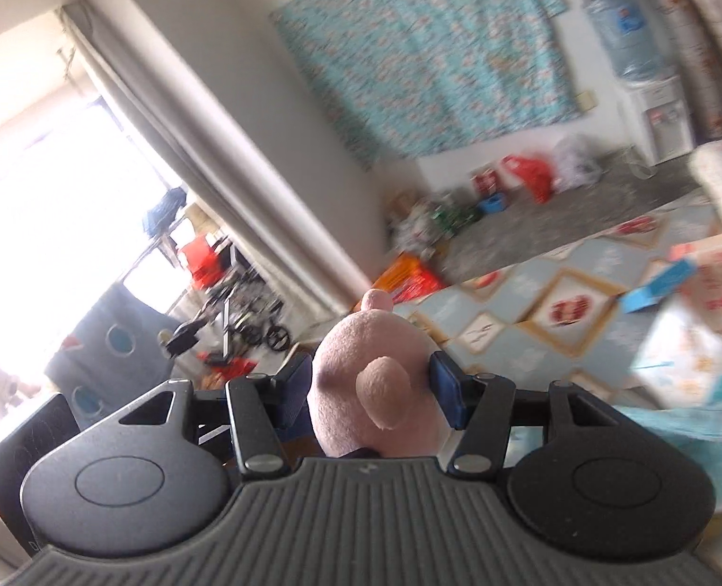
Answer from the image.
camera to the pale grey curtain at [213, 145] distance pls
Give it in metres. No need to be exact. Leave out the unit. 1.6
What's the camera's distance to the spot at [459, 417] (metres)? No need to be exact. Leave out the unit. 0.1
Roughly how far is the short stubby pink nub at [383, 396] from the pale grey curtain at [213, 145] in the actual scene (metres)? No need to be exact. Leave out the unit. 1.8
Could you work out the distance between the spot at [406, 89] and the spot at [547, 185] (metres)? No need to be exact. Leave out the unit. 0.9
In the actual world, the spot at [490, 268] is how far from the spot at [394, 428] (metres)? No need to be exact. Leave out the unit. 1.5
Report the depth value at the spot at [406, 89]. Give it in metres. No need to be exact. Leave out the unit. 1.6
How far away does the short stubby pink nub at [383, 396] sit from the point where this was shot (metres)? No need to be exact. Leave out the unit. 0.1
